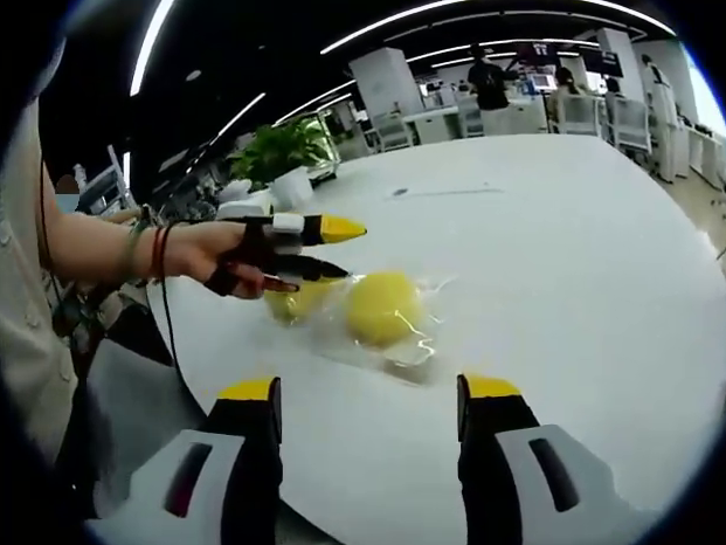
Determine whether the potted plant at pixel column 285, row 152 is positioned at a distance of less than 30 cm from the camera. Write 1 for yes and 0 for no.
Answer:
0
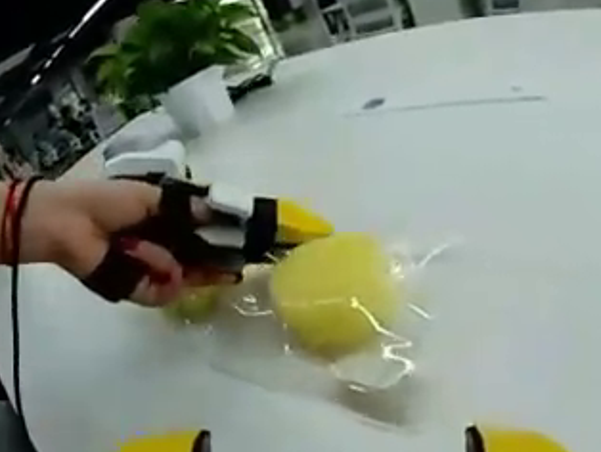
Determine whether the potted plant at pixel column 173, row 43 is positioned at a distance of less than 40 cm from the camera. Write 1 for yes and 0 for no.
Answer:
0
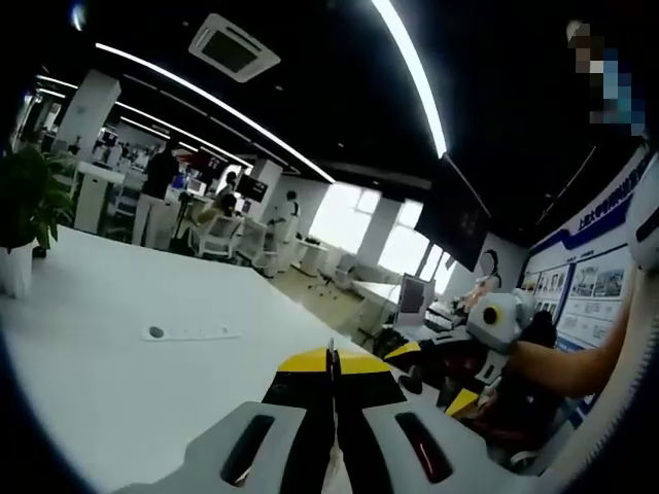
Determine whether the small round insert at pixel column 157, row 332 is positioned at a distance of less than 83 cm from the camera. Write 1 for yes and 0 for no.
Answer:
1
